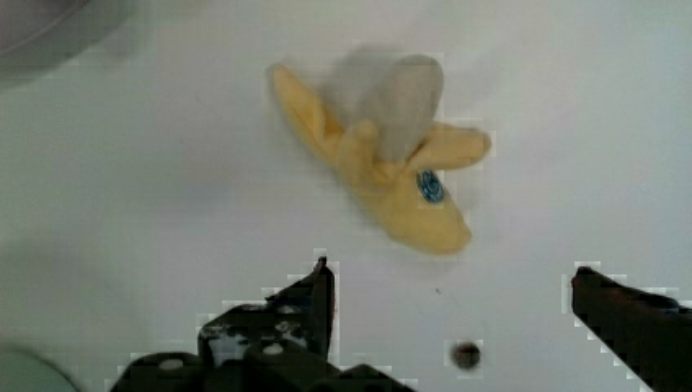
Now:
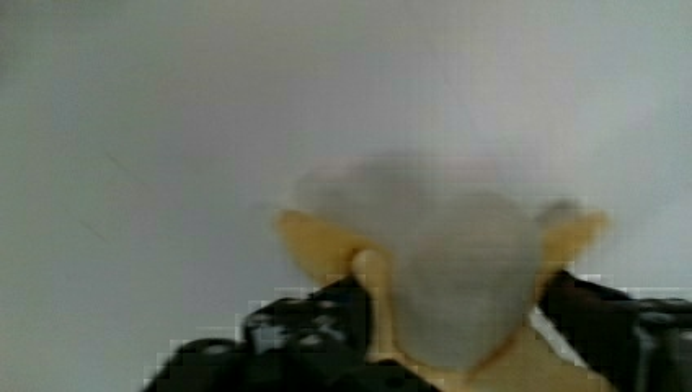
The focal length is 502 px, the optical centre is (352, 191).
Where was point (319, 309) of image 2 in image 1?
on the gripper
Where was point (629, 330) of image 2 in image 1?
on the gripper
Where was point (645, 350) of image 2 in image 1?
on the gripper
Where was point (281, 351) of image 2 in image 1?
on the gripper
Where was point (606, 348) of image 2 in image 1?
on the gripper
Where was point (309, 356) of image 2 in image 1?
on the gripper
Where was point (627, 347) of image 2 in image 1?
on the gripper
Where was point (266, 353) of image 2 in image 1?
on the gripper
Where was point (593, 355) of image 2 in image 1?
on the gripper
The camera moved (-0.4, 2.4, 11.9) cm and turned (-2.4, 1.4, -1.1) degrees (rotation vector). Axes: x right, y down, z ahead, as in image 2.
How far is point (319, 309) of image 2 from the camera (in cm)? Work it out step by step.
In image 1: it moves with the camera, so can't triangulate
Depth by eye ≈ 12.3 cm
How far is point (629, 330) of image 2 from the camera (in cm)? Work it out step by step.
In image 1: it moves with the camera, so can't triangulate
Depth by eye ≈ 12.8 cm
